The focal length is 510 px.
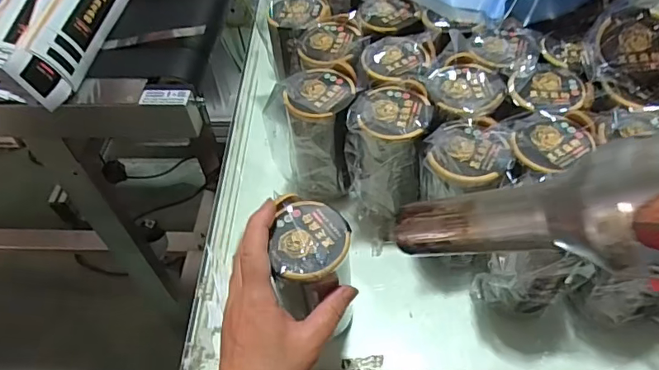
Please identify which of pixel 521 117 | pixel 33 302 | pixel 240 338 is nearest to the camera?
pixel 240 338

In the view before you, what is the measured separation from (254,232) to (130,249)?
0.516m

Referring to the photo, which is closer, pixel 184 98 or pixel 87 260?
pixel 184 98

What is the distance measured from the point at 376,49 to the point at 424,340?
28.3 centimetres

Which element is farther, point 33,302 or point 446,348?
point 33,302

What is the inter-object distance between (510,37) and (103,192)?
0.548 meters

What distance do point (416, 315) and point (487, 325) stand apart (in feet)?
0.212

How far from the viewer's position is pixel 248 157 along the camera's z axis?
2.023 ft

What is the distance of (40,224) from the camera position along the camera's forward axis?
5.359ft

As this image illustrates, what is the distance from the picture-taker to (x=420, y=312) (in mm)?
473

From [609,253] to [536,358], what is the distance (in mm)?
290

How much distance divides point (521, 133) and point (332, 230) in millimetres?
181

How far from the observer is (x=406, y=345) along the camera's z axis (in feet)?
1.485

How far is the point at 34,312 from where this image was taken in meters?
1.201

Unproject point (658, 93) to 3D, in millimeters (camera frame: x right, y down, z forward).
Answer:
(290, -80, 445)

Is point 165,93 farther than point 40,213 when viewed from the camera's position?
No

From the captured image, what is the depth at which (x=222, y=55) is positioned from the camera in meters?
1.227

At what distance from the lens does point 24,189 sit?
1.589 m

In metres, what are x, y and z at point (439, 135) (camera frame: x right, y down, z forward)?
(0.094, -0.042, 0.433)

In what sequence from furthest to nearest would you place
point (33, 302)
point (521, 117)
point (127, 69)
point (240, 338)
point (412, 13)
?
1. point (33, 302)
2. point (127, 69)
3. point (412, 13)
4. point (521, 117)
5. point (240, 338)

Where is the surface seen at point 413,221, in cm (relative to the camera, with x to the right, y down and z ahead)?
(4.7, 2.1, 28.6)

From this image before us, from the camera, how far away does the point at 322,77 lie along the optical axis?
484mm

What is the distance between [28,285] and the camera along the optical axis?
1.217 meters
